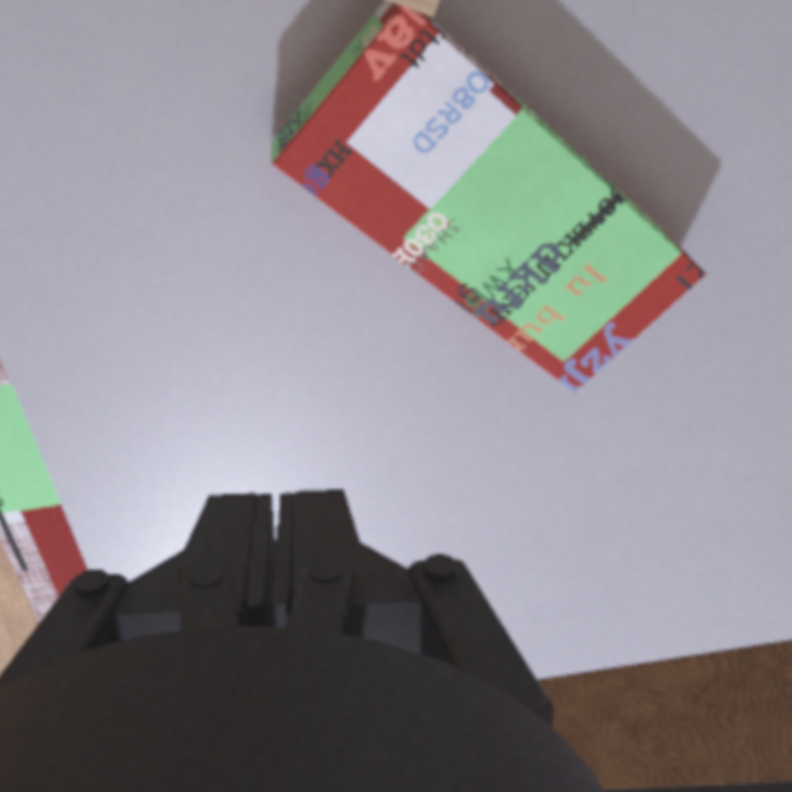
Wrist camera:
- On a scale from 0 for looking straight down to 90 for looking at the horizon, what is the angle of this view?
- Approx. 35 degrees
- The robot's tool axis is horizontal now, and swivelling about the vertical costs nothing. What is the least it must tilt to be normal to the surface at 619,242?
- Approx. 90 degrees
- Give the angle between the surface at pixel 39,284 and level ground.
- Approx. 0 degrees
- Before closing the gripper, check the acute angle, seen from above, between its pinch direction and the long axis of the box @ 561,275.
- Approx. 42 degrees
